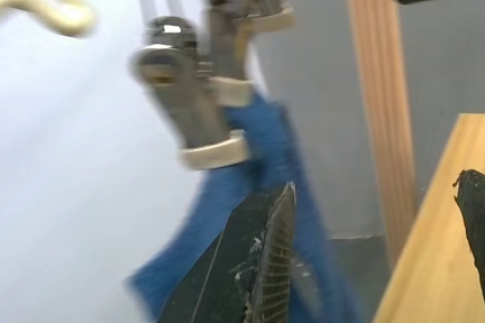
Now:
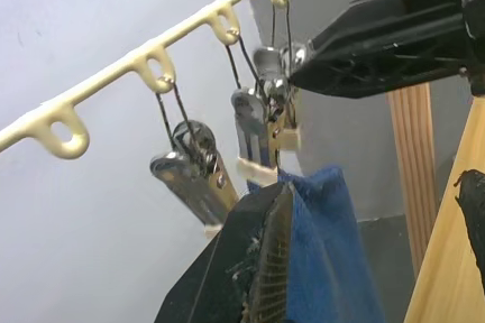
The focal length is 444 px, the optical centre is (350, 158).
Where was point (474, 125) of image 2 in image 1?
[457, 140]
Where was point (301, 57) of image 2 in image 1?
moved
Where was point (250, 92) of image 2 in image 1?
moved
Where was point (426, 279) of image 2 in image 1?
[389, 303]
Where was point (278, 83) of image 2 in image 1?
moved
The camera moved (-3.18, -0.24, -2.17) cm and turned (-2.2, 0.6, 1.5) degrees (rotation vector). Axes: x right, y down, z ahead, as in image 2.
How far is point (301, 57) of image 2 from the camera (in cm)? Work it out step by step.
Same point in image 1: it moved, so can't triangulate
Depth ≈ 17.7 cm
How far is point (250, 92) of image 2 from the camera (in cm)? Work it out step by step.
Same point in image 1: it moved, so can't triangulate
Depth ≈ 17.3 cm
